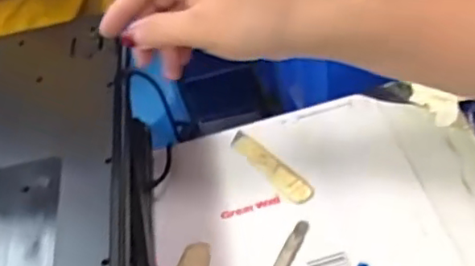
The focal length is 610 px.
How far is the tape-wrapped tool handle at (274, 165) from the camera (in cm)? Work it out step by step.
Edge pixels: (232, 138), (309, 201)
Physical size ≈ 9.0 cm
Size in pixels = sqrt((309 - 232)^2 + (201 - 138)^2) = 99 px
Distance from the camera = focal length * physical size / size in pixels = 610 * 9.0 / 99 = 55.5 cm
